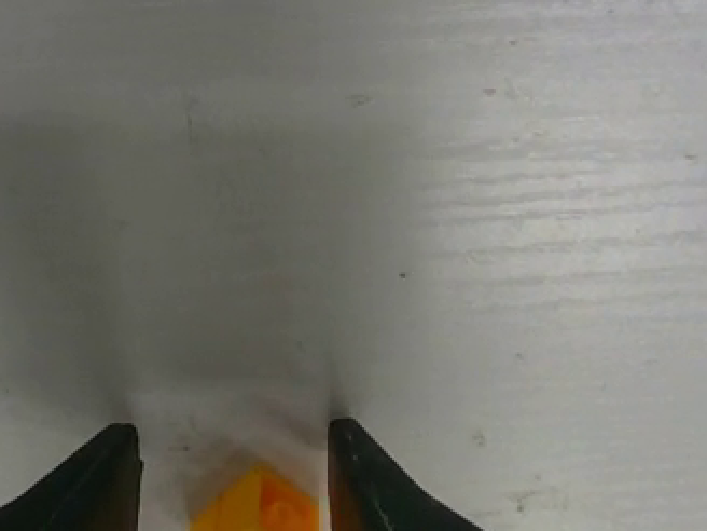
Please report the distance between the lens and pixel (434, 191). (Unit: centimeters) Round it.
13 cm.
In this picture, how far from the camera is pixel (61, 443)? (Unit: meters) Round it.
0.15 m.
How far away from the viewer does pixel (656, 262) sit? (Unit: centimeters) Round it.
14 cm.
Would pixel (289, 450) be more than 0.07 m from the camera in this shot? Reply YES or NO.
YES.
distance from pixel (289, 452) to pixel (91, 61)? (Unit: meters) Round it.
0.08 m.
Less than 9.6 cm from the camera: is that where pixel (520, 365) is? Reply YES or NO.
NO.
